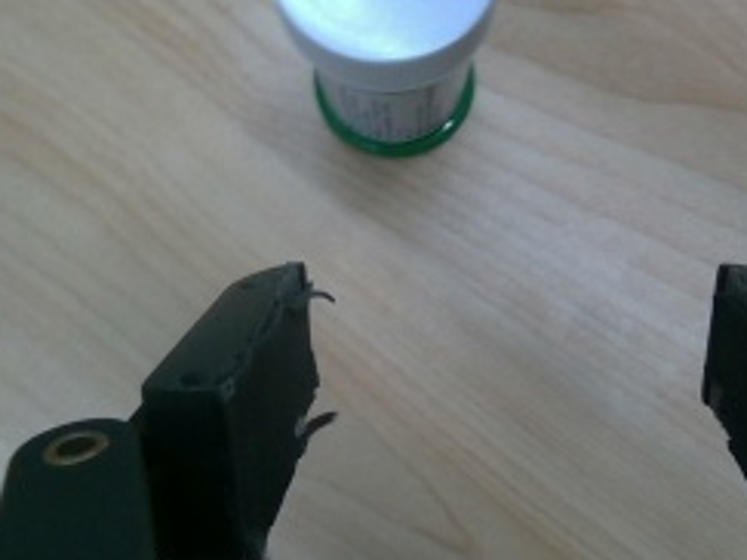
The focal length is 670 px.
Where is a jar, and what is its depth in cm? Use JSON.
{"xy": [385, 23], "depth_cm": 11.1}
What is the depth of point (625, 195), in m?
0.16
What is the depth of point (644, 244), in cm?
16.2
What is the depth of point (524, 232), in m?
0.16
